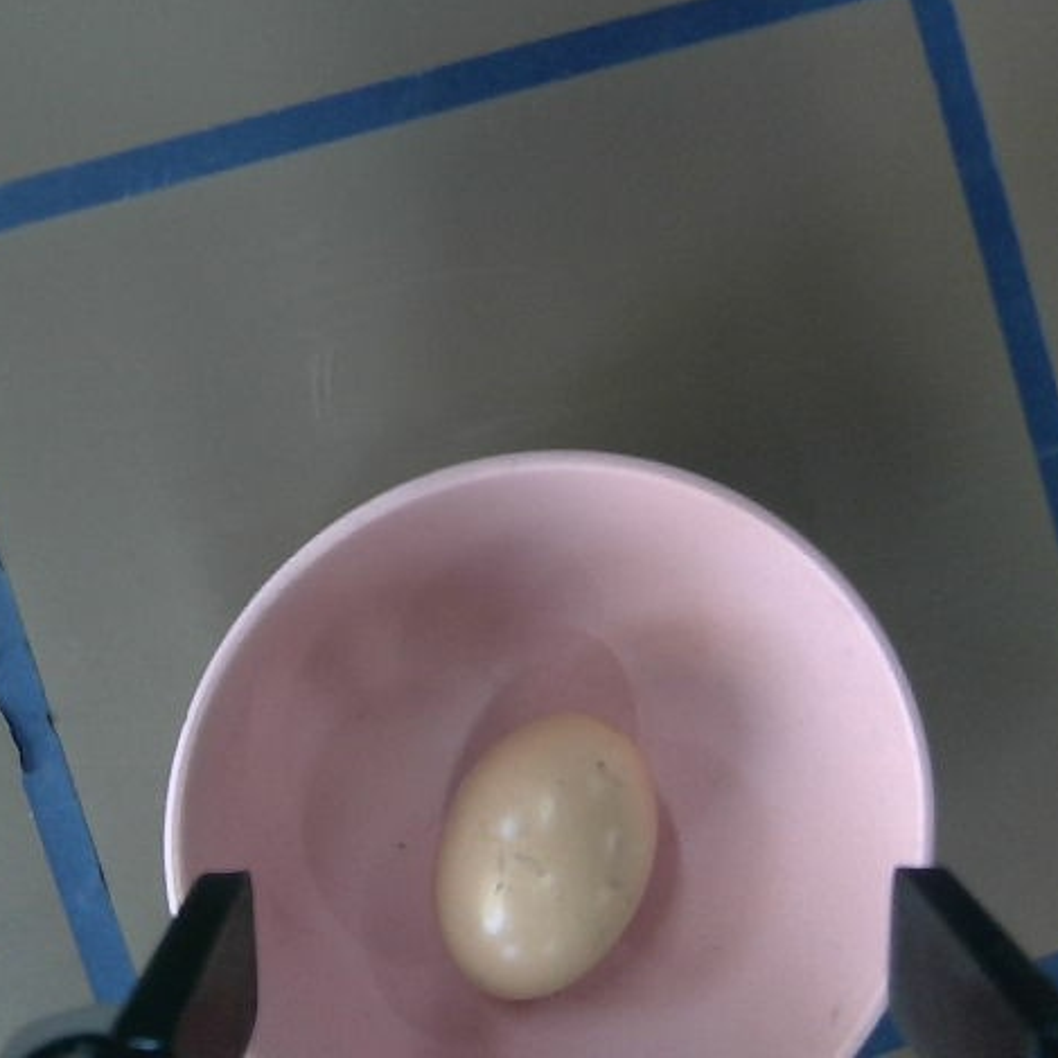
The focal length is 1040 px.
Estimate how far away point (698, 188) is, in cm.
23.4
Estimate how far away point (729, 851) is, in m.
0.22
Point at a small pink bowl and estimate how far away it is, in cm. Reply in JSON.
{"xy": [510, 589], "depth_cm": 22.0}
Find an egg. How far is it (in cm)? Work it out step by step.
Pixel: (551, 826)
Opposite edges: (516, 998), (573, 713)
Apparent span = sqrt((573 - 516)^2 + (998 - 713)^2) = 291 px
True span ≈ 5.8 cm
Distance from the camera = focal length * true span / apparent span = 1040 * 5.8 / 291 = 20.7 cm
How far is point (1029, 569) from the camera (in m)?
0.24
